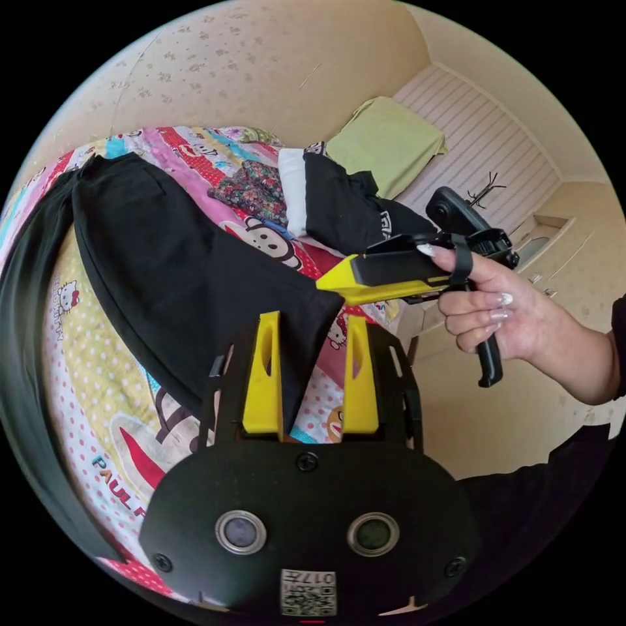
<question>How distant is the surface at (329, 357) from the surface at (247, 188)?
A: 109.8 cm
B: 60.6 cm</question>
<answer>B: 60.6 cm</answer>
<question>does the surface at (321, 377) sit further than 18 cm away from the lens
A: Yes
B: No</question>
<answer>A: Yes</answer>
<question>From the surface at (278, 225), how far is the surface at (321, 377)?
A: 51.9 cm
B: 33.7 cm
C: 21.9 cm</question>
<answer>A: 51.9 cm</answer>
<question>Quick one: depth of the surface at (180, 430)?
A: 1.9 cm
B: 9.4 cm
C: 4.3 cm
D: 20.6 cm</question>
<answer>D: 20.6 cm</answer>
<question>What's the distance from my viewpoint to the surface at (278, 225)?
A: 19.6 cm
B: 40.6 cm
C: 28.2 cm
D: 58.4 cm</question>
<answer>D: 58.4 cm</answer>
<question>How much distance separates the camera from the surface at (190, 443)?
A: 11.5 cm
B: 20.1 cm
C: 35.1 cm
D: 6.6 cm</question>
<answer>B: 20.1 cm</answer>
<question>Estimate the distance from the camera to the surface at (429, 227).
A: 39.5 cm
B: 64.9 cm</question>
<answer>B: 64.9 cm</answer>
